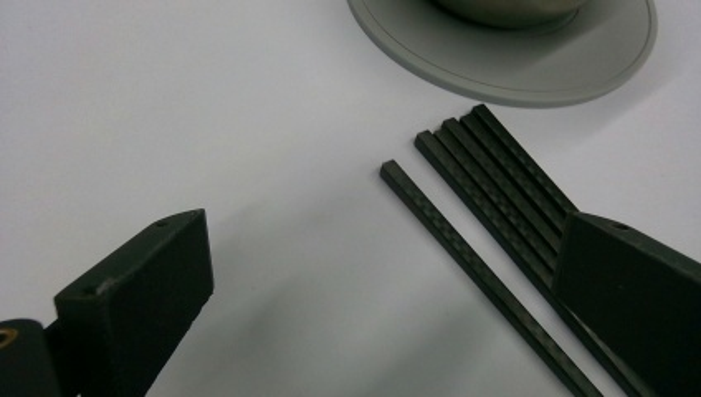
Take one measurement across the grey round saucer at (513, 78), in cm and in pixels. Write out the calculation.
Real span ≈ 12.5 cm
Edge pixels: (386, 54), (648, 54)
Span in the image = 648 − 386 = 262 px
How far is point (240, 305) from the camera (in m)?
0.112
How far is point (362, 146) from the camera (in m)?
0.140
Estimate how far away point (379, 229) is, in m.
0.126
